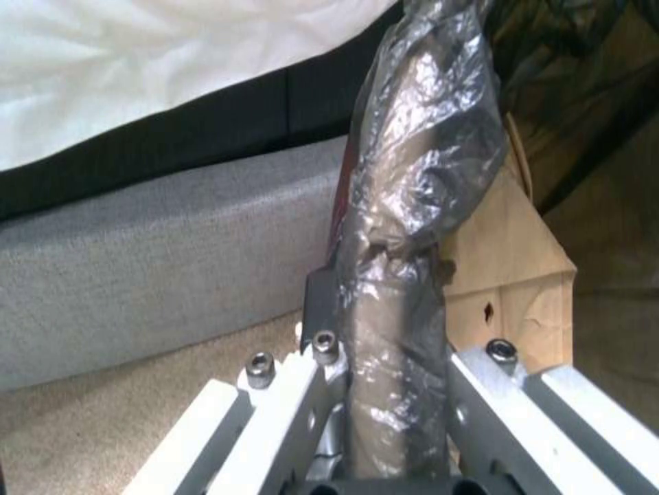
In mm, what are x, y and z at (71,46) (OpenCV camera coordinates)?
(-140, -83, 179)

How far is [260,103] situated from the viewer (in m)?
0.316

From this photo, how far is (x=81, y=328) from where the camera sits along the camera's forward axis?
35.2cm

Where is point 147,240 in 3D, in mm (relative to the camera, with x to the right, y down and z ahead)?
(-172, -6, 313)

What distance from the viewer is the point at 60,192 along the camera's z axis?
0.934 ft

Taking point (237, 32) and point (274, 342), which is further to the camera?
point (274, 342)

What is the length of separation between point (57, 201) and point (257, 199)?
0.563ft

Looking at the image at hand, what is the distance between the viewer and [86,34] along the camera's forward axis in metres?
0.178

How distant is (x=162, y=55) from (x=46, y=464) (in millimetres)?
380

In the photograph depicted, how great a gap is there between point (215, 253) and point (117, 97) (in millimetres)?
157

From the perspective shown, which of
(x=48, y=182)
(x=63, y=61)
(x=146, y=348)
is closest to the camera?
(x=63, y=61)

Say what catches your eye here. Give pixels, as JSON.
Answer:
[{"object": "paper bag", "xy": [508, 275]}]

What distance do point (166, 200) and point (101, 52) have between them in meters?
0.138

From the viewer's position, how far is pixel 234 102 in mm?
306

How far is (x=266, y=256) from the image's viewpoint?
1.228 ft

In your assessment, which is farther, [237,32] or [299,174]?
[299,174]

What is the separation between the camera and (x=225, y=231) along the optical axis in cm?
33.6

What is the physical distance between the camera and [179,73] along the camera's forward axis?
220 mm
